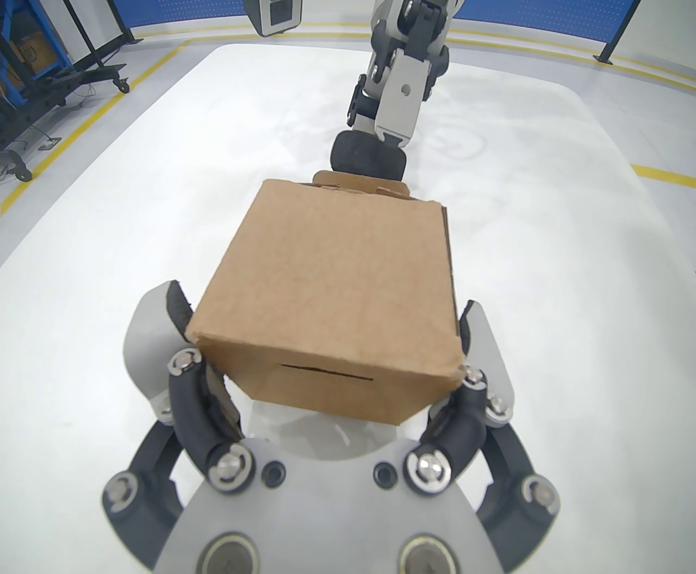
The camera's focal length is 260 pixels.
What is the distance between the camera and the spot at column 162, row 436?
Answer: 7.8 cm.
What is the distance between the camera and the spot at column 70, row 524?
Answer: 10.9 cm.
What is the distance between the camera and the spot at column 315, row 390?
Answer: 10.4 cm.
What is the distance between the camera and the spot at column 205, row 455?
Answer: 6.4 cm.
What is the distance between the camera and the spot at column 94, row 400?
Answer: 14.1 cm.
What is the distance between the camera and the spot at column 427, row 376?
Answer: 7.5 cm.
